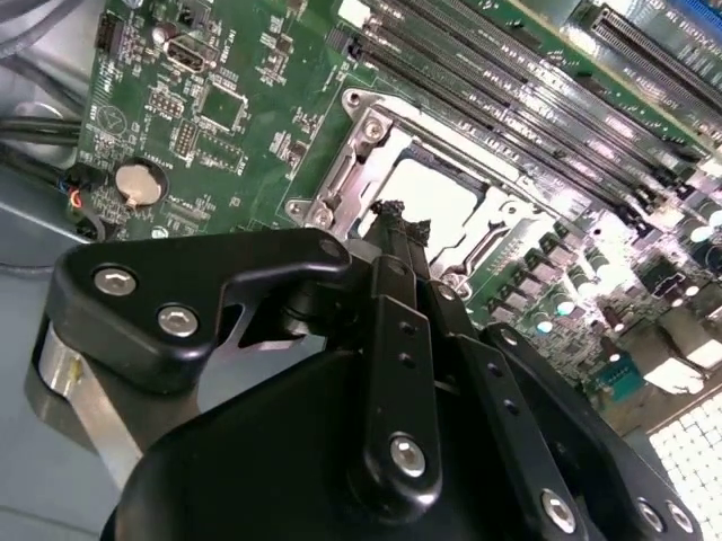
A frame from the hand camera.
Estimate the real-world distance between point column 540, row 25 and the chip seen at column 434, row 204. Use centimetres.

around 7.5 centimetres

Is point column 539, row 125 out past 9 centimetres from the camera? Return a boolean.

true

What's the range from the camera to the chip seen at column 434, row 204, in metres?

around 0.192 metres

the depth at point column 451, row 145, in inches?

around 7.2 inches

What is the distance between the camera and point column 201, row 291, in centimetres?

around 8.0 centimetres

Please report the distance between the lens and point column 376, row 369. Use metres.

around 0.076 metres

